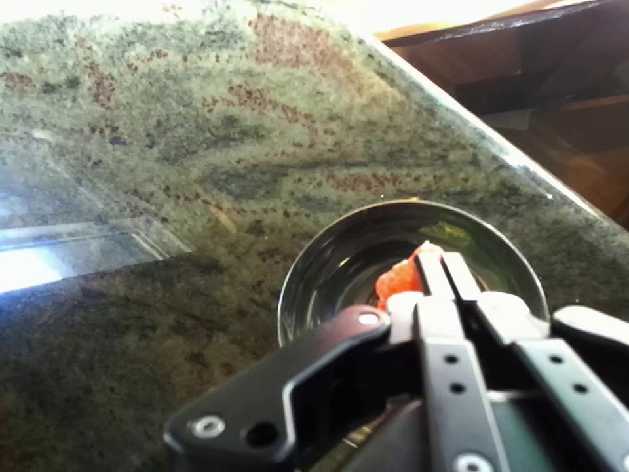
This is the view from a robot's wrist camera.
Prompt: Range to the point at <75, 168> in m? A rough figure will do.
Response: 0.33 meters

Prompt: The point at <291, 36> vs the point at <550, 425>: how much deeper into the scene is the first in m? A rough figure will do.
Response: 0.20 meters

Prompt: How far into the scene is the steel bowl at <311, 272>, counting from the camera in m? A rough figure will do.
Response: 0.25 meters

